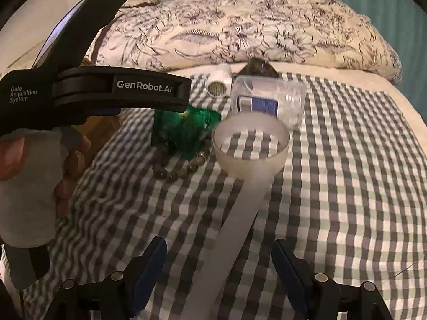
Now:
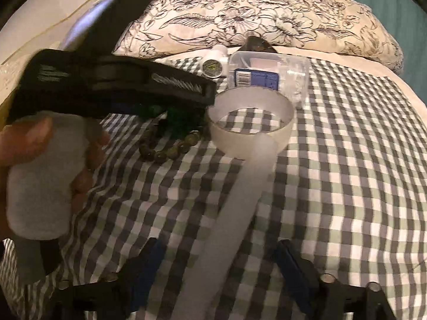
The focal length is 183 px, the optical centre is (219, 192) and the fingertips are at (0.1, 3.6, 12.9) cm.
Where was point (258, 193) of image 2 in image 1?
[255, 210]
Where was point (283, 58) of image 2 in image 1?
[282, 83]
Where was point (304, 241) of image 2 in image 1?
[294, 250]
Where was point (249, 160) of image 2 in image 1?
[248, 183]
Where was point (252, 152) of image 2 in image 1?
[251, 176]
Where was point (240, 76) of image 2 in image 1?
[242, 102]
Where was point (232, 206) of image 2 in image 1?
[234, 222]
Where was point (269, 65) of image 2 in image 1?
[269, 90]
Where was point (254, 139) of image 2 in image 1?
[253, 164]
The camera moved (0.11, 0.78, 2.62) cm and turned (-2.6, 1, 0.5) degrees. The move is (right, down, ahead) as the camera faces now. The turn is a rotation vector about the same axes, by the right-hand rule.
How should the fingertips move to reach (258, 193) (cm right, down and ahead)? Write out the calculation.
Match in image 1: (255, 210)
Lens distortion: small
Corrected for the turn = (255, 210) rotated by (2.6, -1, -0.5) degrees = (252, 201)
Shift in y = 201 - 193 = 8 px, too small to triangulate
Estimated depth: about 12.3 cm
Right of the camera = (x - centre x) * depth / focal length = (258 - 219) * 12.3 / 183 = 2.6 cm
Down from the camera = (y - centre y) * depth / focal length = (193 - 192) * 12.3 / 183 = 0.1 cm
Offset = (right, down, depth) - fingertips = (2.6, 0.1, 12.3) - (0.1, 3.6, 12.9) = (2.5, -3.5, -0.6) cm
Is that point where the fingertips would close? no
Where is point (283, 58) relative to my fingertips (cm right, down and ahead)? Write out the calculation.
Match in image 1: (282, 83)
Lens distortion: too large to triangulate
Estimated depth: about 15.1 cm
Right of the camera: about 7.0 cm
Down from the camera: about -14.7 cm
Offset = (right, down, depth) - fingertips = (7.0, -14.7, 15.1) - (0.1, 3.6, 12.9) = (6.9, -18.3, 2.2) cm
Is that point where the fingertips would close? no
